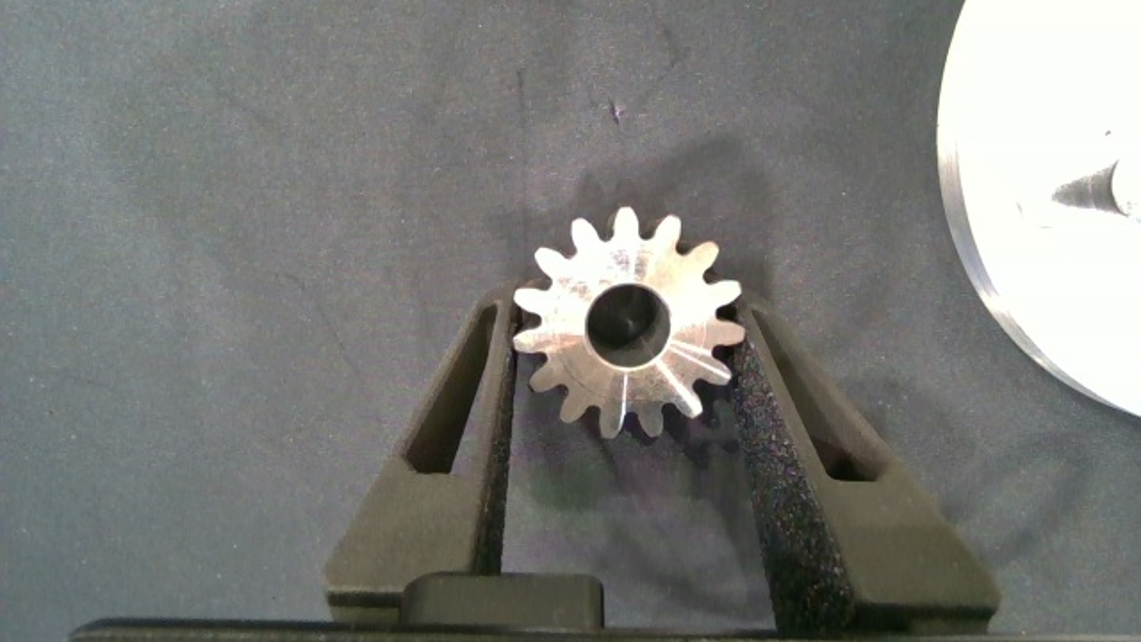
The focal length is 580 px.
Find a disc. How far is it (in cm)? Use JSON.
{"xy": [1040, 100], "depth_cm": 11.6}
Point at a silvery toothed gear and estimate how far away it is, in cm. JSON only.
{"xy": [632, 268], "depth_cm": 11.1}
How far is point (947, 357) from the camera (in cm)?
13.0
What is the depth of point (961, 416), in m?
0.13
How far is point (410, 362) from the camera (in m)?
0.14
